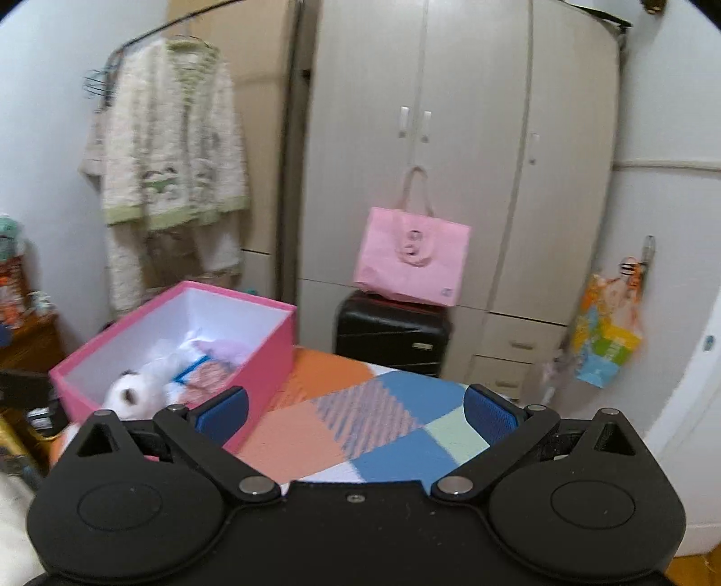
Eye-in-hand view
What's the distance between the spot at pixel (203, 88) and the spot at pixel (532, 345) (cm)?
About 152.6cm apart.
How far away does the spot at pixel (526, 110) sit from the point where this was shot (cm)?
I'd say 82.4cm.
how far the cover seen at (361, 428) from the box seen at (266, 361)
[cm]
My estimate is 15.1cm.
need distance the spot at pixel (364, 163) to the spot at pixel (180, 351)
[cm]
Around 81.7cm.
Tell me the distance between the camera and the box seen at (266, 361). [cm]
Somewhere near 39.8cm.
